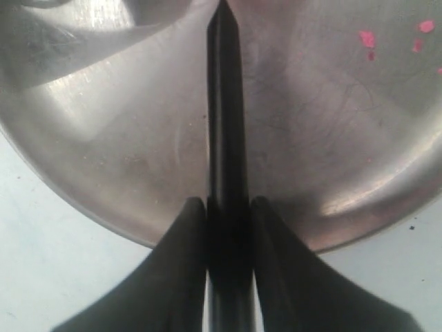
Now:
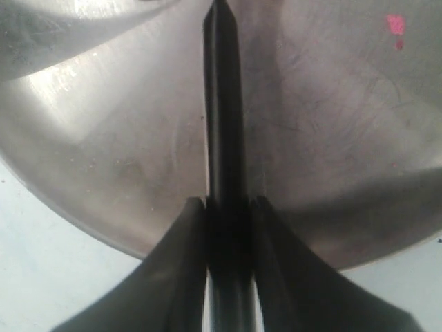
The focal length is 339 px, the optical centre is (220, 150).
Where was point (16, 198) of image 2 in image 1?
[31, 193]
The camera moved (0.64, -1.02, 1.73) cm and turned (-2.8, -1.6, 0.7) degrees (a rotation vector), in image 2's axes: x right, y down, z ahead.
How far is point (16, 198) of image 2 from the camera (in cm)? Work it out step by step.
In image 1: (31, 193)
Lens distortion: small
Corrected for the turn = (31, 193) rotated by (2.8, 1.6, -0.7) degrees = (45, 178)
Parallax in x = 45 - 16 = 29 px
Pixels from centre = 45 - 220 = -175 px
Depth = (focal length * move right - pixels from centre * move ahead) / parallax = (339 * 0.64 - (-175) * 1.73) / 29 = (216.96 - (-302.75)) / 29 = 519.71 / 29 = 17.9 cm
